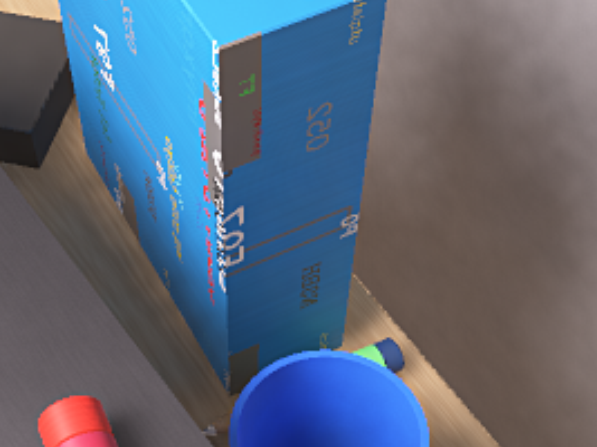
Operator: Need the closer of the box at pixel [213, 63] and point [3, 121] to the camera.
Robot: box at pixel [213, 63]
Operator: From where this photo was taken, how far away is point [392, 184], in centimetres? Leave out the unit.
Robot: 94.7
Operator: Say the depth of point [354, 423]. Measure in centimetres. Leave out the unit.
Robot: 43.9
